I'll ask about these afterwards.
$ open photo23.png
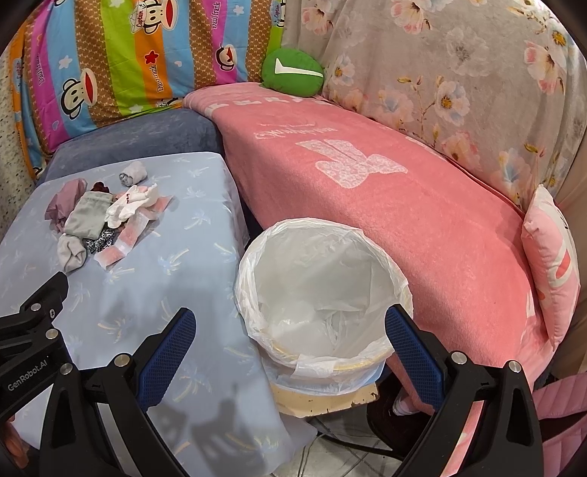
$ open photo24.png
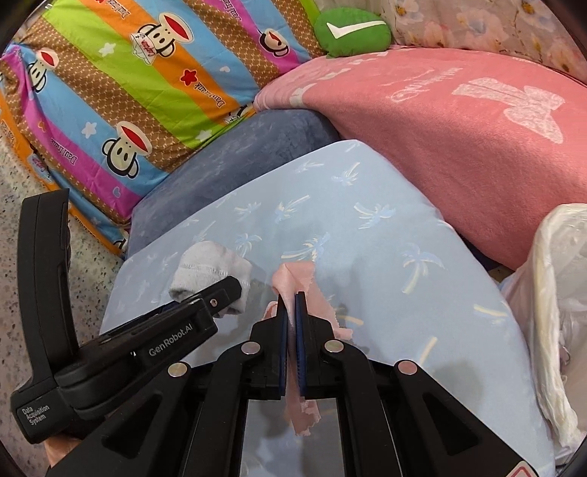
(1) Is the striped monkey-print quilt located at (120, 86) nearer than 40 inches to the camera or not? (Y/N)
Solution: Y.
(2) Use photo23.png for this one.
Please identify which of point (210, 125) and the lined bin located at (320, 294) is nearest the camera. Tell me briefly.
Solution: The lined bin located at (320, 294).
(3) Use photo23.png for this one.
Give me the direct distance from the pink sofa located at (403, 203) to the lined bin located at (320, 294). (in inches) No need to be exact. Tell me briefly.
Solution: 10 inches or so.
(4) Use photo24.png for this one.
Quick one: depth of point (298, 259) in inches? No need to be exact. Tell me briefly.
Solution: It's about 10 inches away.
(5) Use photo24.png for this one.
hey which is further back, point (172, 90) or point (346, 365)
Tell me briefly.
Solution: Looks like point (172, 90).
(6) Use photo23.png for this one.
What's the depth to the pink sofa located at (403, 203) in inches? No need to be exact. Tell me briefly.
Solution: Roughly 17 inches.
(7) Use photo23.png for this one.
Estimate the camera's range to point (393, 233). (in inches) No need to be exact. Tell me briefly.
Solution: 14 inches from the camera.
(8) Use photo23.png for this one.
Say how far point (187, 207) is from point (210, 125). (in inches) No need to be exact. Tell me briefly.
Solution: That's roughly 21 inches.
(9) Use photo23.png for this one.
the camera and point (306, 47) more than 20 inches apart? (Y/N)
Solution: Y.
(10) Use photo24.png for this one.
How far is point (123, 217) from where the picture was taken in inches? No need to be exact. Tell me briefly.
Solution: Maybe 30 inches.
